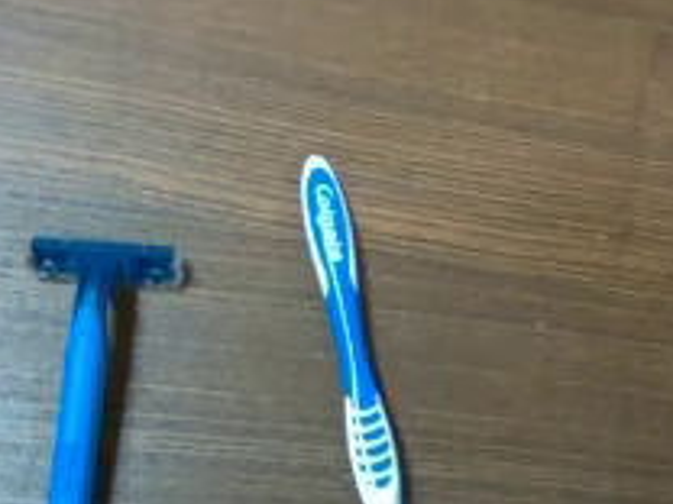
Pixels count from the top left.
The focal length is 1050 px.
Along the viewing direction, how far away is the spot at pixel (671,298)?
336 millimeters
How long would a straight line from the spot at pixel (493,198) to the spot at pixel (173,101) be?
106 millimeters
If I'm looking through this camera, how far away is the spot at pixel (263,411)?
322 millimeters
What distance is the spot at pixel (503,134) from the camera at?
354 millimeters
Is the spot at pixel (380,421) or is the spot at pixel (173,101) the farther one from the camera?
The spot at pixel (173,101)
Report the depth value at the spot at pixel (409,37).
365 millimeters
